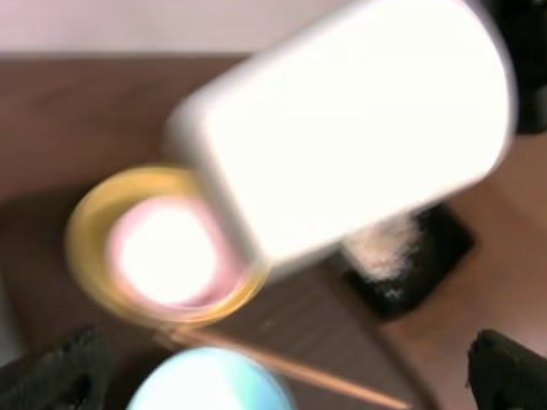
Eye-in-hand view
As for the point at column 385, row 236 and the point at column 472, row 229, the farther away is the point at column 472, row 229.
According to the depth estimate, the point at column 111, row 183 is 404 millimeters from the camera.
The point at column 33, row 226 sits 361 millimeters from the camera.
